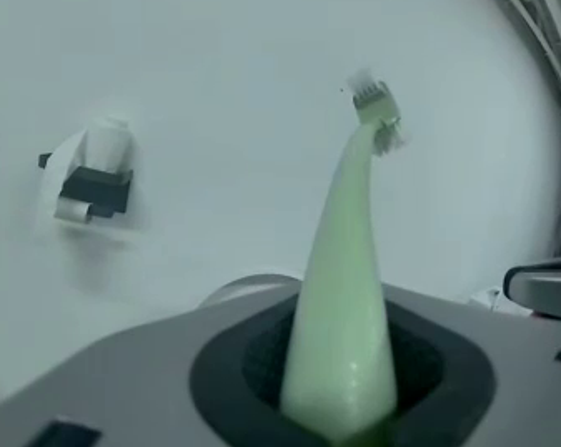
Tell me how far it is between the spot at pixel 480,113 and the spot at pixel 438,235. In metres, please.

~0.646m.

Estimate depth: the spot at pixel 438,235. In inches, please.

~36.1in.

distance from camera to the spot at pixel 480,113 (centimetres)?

~87.9cm.

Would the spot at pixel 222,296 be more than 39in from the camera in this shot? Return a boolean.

False

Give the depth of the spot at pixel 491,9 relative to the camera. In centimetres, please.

~77.1cm.

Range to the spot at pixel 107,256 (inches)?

~21.1in.

